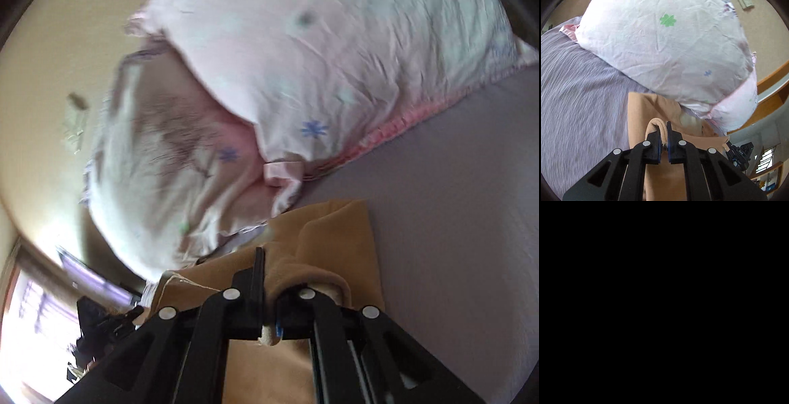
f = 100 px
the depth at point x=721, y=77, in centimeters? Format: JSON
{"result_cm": 20.7}
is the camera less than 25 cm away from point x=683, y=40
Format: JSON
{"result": true}
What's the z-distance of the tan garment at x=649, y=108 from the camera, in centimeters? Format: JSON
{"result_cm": 15.9}
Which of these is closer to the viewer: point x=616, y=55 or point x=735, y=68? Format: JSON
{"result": "point x=616, y=55"}
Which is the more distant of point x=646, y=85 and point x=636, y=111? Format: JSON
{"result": "point x=646, y=85"}
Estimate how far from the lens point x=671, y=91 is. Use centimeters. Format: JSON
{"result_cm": 21.9}
